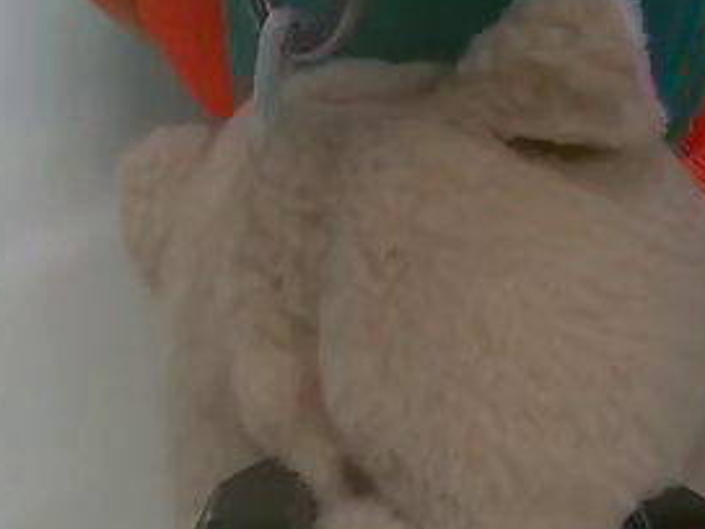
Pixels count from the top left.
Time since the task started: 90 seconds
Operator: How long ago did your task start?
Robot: 90 seconds ago.
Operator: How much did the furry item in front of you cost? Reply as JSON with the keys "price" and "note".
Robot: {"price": null, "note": "The price can't be told from the photo."}
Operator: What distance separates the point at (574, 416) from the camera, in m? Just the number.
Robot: 0.081
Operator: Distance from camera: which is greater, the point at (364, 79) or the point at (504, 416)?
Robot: point at (364, 79)
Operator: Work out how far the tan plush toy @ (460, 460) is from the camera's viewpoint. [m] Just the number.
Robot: 0.080
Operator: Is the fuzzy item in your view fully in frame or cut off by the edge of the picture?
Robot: Cut off by the edge.
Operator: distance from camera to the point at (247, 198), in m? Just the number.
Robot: 0.097
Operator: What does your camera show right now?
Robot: A close-up of a tan, furry plush toy with a metal ring or clip near its top, next to a pale surface, with orange-red and dark green things behind it and dark gripper tips at the bottom.
